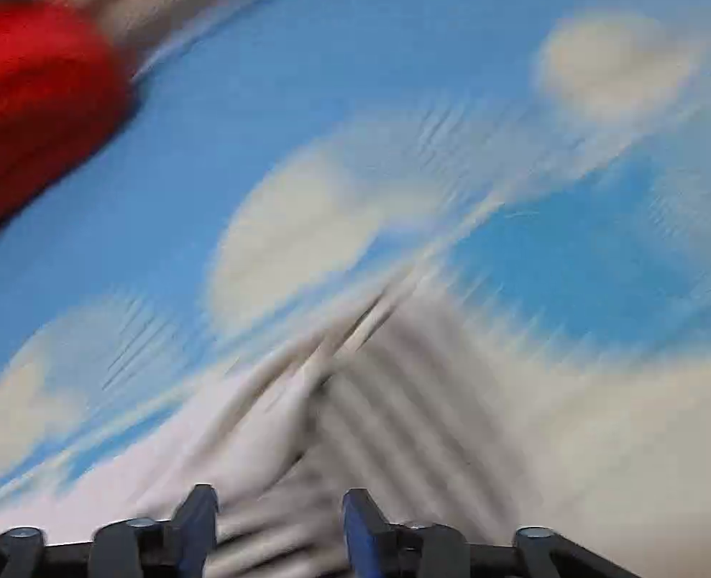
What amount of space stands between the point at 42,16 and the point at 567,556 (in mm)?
868

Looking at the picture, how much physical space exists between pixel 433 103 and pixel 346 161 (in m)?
0.088

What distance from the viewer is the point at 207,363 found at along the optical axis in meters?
0.340

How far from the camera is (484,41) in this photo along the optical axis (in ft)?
1.471

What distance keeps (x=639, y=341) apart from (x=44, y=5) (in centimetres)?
88.5

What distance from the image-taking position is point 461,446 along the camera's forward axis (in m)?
0.247

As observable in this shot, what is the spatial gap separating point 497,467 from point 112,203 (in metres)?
0.467

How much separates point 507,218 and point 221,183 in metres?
0.256

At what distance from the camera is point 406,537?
9.4 cm

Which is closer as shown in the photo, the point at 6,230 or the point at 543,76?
the point at 543,76

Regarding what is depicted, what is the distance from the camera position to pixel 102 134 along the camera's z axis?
2.067 ft

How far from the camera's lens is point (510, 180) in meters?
0.339

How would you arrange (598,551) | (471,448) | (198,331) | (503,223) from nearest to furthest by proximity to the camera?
(598,551) → (471,448) → (503,223) → (198,331)

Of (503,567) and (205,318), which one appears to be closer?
(503,567)

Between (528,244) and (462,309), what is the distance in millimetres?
58

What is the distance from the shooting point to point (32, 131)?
0.573 m

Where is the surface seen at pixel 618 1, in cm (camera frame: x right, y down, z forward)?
(26.2, -28.7, 42.4)

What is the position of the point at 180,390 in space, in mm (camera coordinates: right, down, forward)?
(-114, 66, 334)

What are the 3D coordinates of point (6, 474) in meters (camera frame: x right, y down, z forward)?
(-0.283, 0.145, 0.351)

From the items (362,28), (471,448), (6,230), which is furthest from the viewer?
(6,230)

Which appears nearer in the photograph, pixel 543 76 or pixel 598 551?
pixel 598 551

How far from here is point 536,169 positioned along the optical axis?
1.105 ft

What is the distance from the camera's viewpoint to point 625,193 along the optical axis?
300 millimetres
